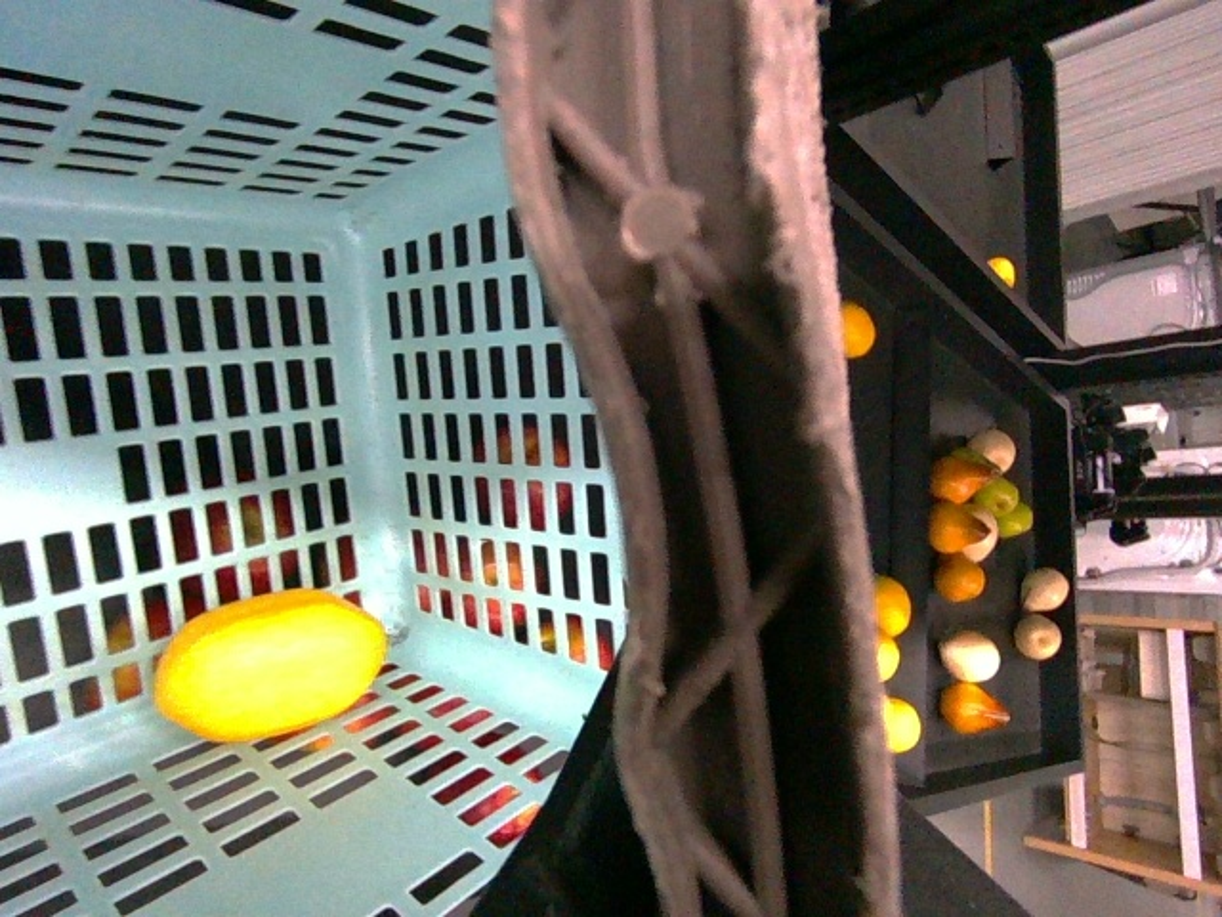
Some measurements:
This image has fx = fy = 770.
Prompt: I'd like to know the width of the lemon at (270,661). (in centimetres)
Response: 5.3cm.

